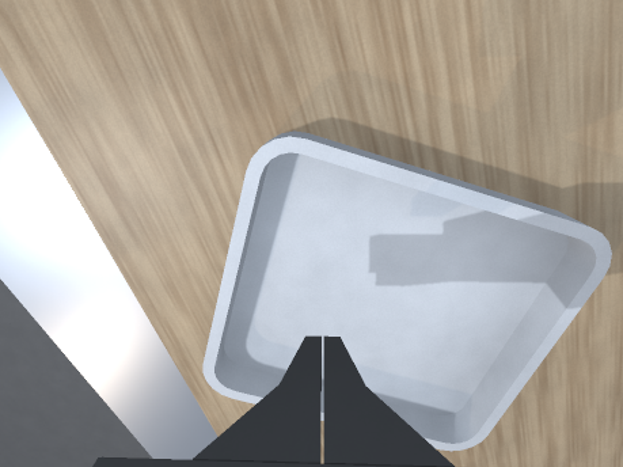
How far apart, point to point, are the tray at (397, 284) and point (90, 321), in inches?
6.6 inches

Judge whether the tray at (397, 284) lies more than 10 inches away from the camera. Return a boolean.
false

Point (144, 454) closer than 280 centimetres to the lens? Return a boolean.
true

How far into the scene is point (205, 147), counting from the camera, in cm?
14.0 centimetres

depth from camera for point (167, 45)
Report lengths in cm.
12.5 centimetres

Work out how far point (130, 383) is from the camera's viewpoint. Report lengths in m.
0.199 metres

